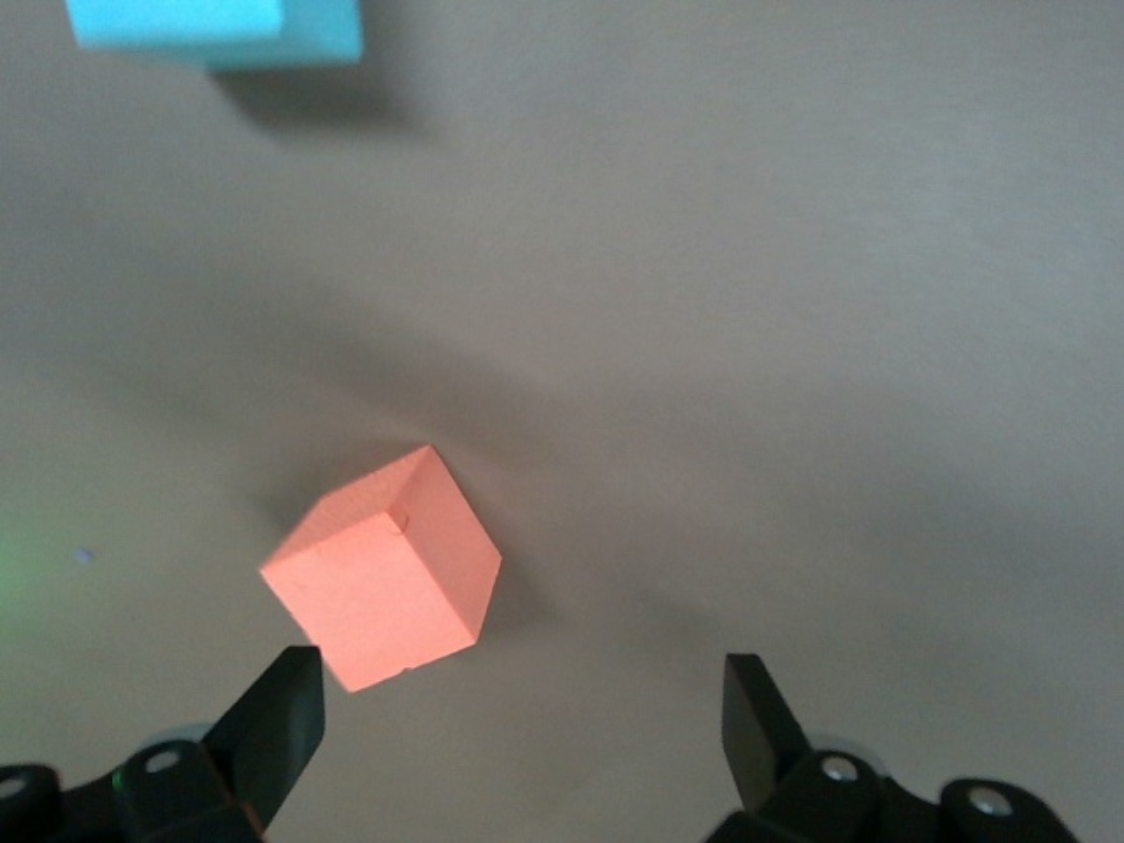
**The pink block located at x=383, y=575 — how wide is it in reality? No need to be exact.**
Probably around 0.08 meters.

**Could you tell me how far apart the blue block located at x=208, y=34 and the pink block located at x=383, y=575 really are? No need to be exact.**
Roughly 0.18 meters.

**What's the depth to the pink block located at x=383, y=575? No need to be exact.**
Approximately 0.25 meters.

